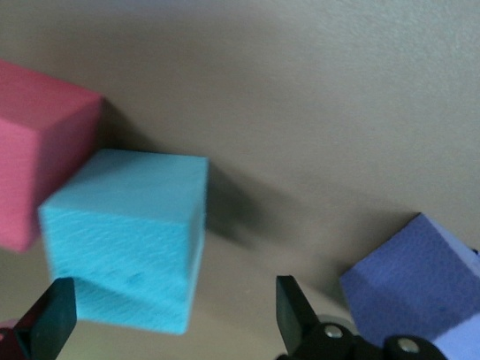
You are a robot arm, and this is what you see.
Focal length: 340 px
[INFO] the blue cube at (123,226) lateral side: Left
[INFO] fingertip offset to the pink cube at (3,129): Left 6 cm, up 7 cm, back 3 cm
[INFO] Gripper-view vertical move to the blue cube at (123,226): Up
